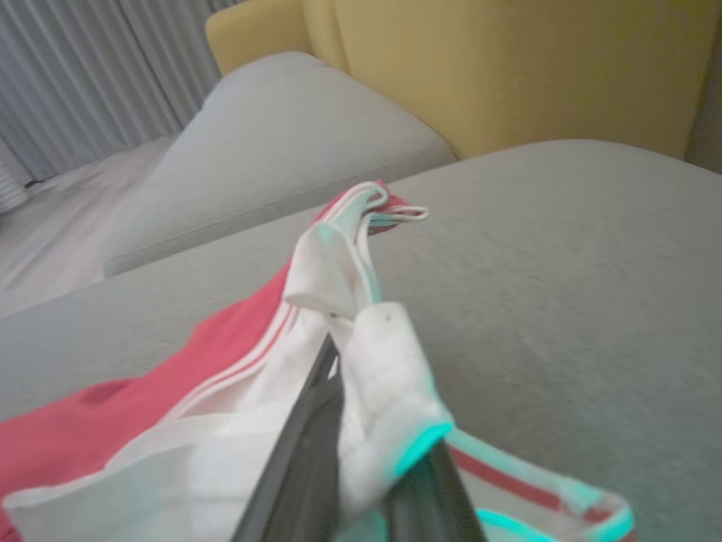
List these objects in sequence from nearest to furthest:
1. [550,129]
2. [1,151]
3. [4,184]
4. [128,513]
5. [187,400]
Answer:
[128,513] → [187,400] → [550,129] → [4,184] → [1,151]

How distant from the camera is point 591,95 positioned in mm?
456

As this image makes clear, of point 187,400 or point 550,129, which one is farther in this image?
point 550,129

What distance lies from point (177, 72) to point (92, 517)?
3728 millimetres

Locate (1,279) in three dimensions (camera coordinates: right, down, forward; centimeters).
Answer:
(-158.0, 3.4, 156.3)

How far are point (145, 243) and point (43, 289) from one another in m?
1.212

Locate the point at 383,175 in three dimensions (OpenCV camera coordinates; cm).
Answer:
(3.1, -13.0, 51.9)

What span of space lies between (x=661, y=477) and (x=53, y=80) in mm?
4131

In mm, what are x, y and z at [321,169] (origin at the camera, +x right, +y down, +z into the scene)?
(-55, -140, 528)

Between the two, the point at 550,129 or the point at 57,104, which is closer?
the point at 550,129

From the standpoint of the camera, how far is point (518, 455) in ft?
0.430

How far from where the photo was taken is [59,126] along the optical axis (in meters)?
3.115

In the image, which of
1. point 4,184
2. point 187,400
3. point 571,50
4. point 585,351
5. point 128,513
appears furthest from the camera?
point 4,184

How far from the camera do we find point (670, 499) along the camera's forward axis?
11.1 centimetres

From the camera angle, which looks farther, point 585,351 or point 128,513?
point 585,351

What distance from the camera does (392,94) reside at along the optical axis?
33.80 inches

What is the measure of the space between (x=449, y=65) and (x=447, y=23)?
0.163ft

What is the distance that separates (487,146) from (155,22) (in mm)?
3444

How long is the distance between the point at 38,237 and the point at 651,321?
2.525 meters

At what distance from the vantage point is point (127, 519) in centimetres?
10.3

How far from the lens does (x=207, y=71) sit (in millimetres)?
3148

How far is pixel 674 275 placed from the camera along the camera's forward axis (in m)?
0.185

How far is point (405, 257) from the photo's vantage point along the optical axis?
0.244 m
